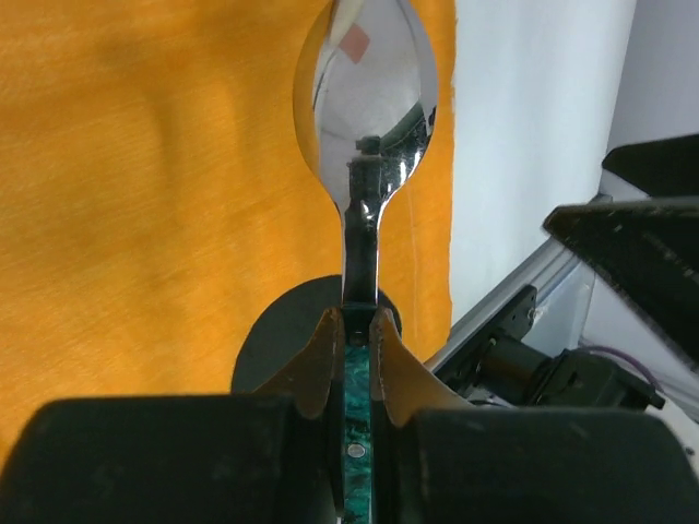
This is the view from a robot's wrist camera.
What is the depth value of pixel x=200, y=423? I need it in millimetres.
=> 33 millimetres
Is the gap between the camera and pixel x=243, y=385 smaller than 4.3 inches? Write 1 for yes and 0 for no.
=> 0
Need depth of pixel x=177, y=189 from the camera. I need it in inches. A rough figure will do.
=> 7 inches
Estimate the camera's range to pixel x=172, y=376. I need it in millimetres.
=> 205 millimetres
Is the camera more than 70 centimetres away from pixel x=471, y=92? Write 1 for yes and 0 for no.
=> 0
